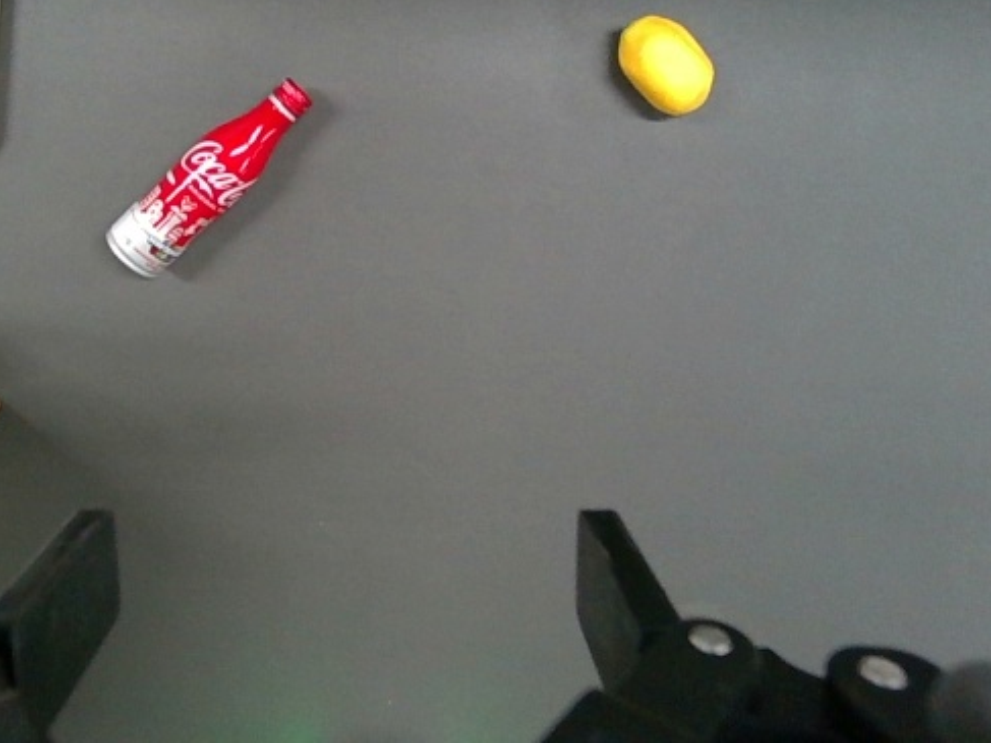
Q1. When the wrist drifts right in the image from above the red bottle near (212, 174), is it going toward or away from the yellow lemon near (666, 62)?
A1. toward

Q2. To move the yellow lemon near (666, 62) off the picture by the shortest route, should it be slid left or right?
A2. right

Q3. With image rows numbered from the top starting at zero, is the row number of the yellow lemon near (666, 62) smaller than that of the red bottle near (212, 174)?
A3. yes

